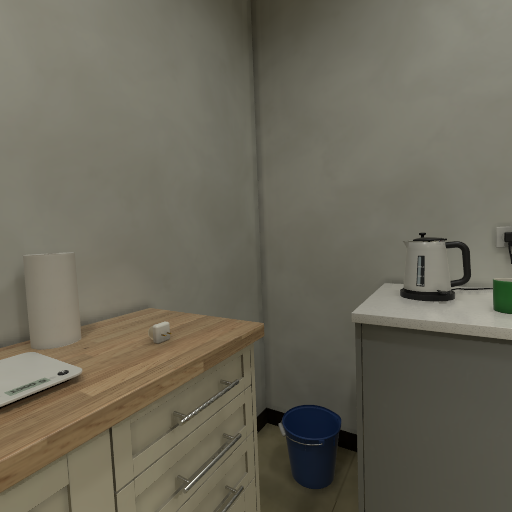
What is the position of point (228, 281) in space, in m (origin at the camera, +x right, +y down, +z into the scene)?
(-0.142, 0.132, 1.586)

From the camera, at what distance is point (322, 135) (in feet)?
5.264

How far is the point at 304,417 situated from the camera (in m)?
1.616

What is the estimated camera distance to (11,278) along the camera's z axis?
2.603 feet

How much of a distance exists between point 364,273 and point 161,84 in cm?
124.0

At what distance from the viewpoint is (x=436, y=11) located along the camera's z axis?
1.308m

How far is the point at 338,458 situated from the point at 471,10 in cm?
211.8

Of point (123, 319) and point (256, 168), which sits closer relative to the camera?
point (123, 319)

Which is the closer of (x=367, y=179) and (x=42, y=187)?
(x=42, y=187)

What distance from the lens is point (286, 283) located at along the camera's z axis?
5.843ft

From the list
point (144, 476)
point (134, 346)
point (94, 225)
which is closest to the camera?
point (144, 476)

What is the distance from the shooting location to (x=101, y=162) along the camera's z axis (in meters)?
1.000

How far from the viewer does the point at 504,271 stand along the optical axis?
125.5 centimetres

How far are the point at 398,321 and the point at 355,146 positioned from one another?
0.964 m

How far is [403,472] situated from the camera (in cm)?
96.5

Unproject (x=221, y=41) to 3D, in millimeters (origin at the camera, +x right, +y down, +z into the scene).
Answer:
(-172, -1070, 1534)

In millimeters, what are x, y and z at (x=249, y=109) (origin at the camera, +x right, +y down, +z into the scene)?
(-37, -836, 1754)

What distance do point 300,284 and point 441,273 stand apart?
0.773 metres

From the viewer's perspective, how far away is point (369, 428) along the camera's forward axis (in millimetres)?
1010

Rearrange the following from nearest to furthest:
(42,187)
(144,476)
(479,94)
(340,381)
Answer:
(144,476) → (42,187) → (479,94) → (340,381)

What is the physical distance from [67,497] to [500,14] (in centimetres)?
195.4

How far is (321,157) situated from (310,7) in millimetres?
767

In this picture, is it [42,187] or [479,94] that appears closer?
[42,187]
